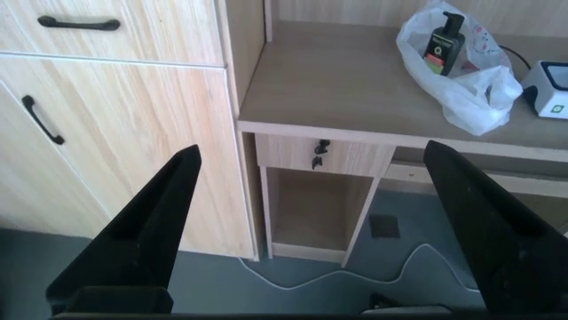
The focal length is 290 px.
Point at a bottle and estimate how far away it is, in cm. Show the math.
Pixel: (446, 39)
Opposite edges: (431, 35), (459, 49)
Apparent size = sqrt((459 - 431)**2 + (49 - 35)**2) = 31 px
Actual size ~ 6.4 cm
Depth = focal length * actual size / apparent size = 290 * 6.4 / 31 = 59.9 cm
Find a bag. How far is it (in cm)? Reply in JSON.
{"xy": [476, 93], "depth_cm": 51.8}
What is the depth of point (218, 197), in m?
0.752
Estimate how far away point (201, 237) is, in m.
0.927
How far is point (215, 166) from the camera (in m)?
0.662
